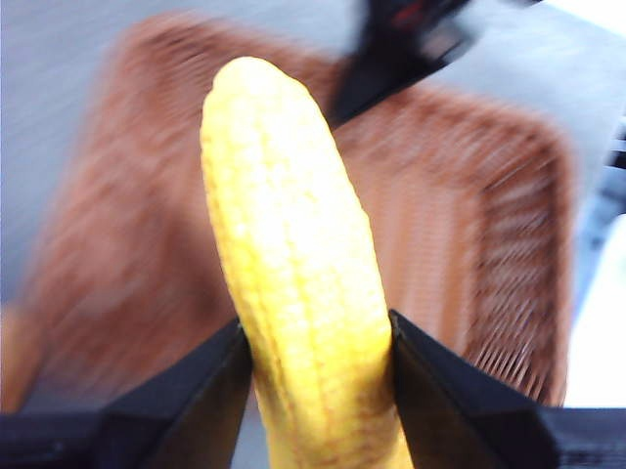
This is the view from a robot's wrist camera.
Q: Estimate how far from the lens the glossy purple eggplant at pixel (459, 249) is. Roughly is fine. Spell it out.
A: no glossy purple eggplant visible
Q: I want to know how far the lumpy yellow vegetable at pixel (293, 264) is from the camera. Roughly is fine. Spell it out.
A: ten centimetres
